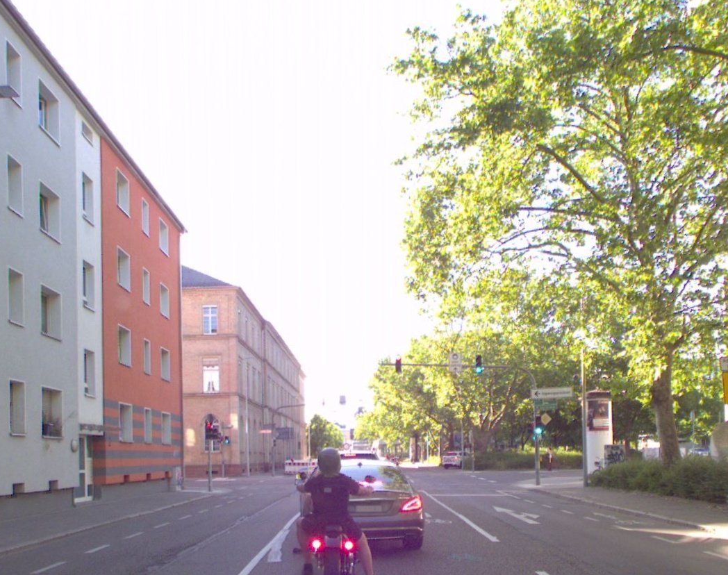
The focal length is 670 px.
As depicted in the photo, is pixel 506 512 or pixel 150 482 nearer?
pixel 506 512

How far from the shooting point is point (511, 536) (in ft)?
37.2

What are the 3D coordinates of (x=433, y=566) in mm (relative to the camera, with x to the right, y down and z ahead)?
(939, 3626, 8435)

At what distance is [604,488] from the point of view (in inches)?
928

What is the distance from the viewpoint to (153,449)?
86.8 feet

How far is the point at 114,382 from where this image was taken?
23.1 meters

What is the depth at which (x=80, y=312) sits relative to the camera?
20.9m

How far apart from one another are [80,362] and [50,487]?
4.19 meters

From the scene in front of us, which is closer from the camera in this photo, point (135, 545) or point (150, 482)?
point (135, 545)

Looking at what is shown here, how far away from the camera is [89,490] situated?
2110 centimetres

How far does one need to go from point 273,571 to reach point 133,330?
61.8 feet

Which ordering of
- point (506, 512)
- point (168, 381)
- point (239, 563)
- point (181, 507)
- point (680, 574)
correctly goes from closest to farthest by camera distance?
1. point (680, 574)
2. point (239, 563)
3. point (506, 512)
4. point (181, 507)
5. point (168, 381)

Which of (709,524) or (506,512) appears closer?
(709,524)

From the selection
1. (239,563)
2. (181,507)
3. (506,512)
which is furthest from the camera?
(181,507)

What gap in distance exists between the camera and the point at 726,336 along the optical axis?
21.5 metres

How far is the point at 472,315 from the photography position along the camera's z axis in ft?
79.7

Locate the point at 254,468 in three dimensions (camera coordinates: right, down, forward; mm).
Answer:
(-8949, 14362, 52841)

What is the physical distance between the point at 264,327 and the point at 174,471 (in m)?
33.2

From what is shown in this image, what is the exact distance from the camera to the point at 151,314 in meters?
27.8

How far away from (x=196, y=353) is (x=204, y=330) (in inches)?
71.4

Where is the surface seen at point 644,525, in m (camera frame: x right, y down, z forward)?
(5.84, 4.83, 13.38)

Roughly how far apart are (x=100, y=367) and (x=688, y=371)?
1927 cm

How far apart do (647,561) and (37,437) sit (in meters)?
15.0
